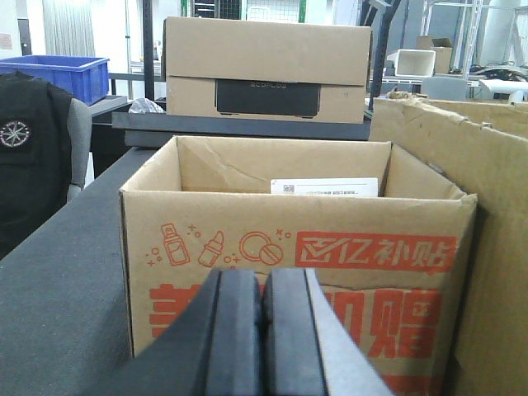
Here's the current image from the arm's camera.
**Question:** where is the black label relative to the camera? answer as x, y, z in centimetres, using x right, y up, z backward.
**Answer:** (3.5, 20.4, -103.0)

